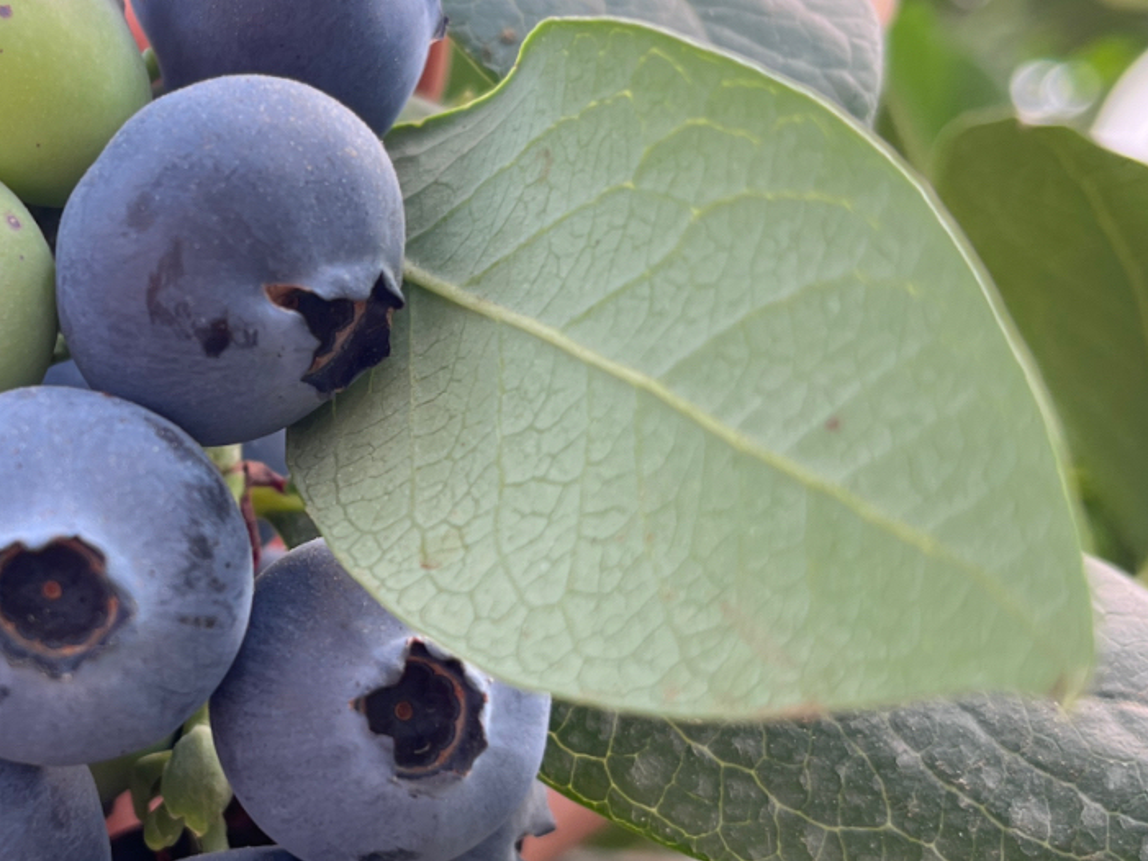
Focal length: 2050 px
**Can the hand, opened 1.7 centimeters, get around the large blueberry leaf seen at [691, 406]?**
No.

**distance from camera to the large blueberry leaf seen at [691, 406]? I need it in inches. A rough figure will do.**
4 inches.

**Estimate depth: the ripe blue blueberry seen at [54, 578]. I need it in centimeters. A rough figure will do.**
10 centimeters.

